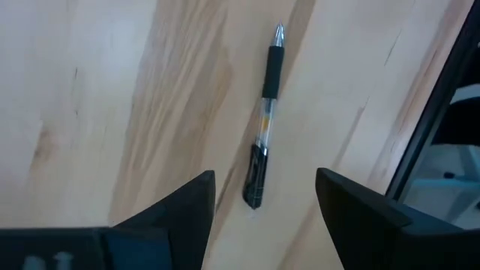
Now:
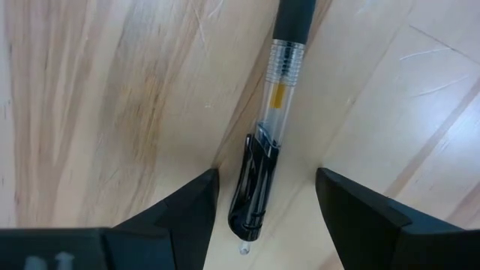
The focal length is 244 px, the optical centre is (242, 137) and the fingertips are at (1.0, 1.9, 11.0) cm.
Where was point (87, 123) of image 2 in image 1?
[165, 144]
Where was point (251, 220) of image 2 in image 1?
[257, 192]
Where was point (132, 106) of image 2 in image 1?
[191, 132]
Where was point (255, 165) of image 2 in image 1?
[257, 160]
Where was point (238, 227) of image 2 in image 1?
[249, 198]
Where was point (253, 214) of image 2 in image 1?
[258, 188]
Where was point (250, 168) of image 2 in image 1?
[254, 163]
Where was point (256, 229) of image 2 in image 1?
[258, 197]
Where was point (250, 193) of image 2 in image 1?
[254, 177]
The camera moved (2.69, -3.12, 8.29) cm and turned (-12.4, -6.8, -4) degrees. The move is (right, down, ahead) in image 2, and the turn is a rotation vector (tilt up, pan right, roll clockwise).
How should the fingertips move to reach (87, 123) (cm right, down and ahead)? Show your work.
In image 1: (165, 144)
Lens distortion: small
Without the rotation = (165, 144) rotated by (12.4, 6.8, 4) degrees = (196, 87)
Disparity in x = 196 - 87 = 109 px
Pixels from centre = 196 - 242 = -46 px
Depth = (focal length * move right - pixels from centre * move ahead) / disparity = (244 * 2.69 - (-46) * 8.29) / 109 = (656.36 - (-381.34)) / 109 = 1037.7 / 109 = 9.5 cm
Right of the camera = (x - centre x) * depth / focal length = (87 - 242) * 9.5 / 244 = -6.0 cm
Down from the camera = (y - centre y) * depth / focal length = (123 - 137) * 9.5 / 244 = -0.5 cm
From the fingertips = (right, down, depth) - fingertips = (-6.0, -0.5, 9.5) - (1.0, 1.9, 11.0) = (-7.0, -2.4, -1.5) cm
Would the fingertips close on that exact spot? no
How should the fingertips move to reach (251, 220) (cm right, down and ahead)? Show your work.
In image 1: (257, 192)
Lens distortion: small
Without the rotation = (257, 192) rotated by (12.4, 6.8, 4) degrees = (284, 141)
Disparity in y = 141 - 220 = -79 px
Pixels from centre = 141 - 137 = 4 px
Depth = (focal length * move down - pixels from centre * move ahead) / disparity = (244 * (-3.12) - 4 * 8.29) / (-79) = (-761.28 - 33.16) / (-79) = -794.44 / (-79) = 10.1 cm
Right of the camera = (x - centre x) * depth / focal length = (251 - 242) * 10.1 / 244 = 0.4 cm
Down from the camera = (y - centre y) * depth / focal length = (220 - 137) * 10.1 / 244 = 3.4 cm
From the fingertips = (right, down, depth) - fingertips = (0.4, 3.4, 10.1) - (1.0, 1.9, 11.0) = (-0.6, 1.5, -0.9) cm
Would the fingertips close on that exact spot? maybe
